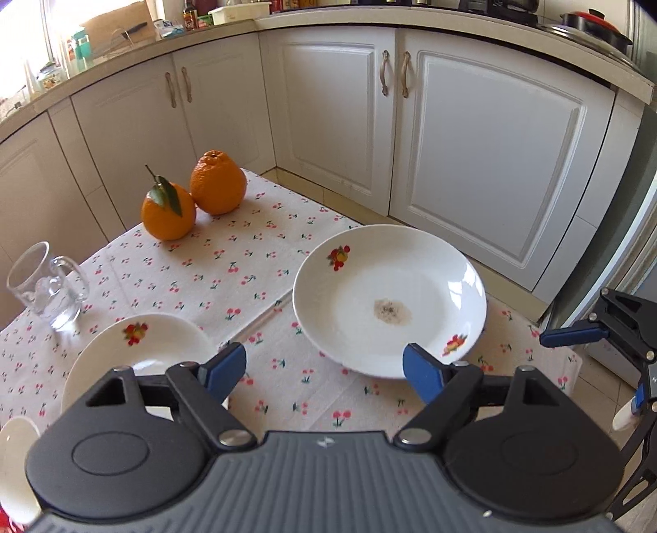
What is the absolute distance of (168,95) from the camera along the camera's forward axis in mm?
837

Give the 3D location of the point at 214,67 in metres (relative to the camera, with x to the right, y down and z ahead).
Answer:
(-0.414, -0.780, 0.896)

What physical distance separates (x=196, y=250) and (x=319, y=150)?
91.3cm

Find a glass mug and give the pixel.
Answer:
[45, 285]

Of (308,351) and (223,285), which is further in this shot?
(223,285)

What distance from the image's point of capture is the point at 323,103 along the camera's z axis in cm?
97.4

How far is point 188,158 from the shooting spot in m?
1.051

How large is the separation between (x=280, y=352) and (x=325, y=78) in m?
0.970

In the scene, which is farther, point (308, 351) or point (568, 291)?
point (568, 291)

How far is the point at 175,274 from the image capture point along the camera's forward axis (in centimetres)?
34.8

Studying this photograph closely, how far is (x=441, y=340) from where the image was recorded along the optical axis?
0.261 m

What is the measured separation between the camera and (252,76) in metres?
1.036

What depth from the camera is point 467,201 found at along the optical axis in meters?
0.838

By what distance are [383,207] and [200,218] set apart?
2.621ft

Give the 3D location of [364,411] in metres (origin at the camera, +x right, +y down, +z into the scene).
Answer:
(0.032, 0.111, 0.231)

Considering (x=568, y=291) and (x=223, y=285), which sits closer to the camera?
(x=223, y=285)

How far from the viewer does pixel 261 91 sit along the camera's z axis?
1109mm

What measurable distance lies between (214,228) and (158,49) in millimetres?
822
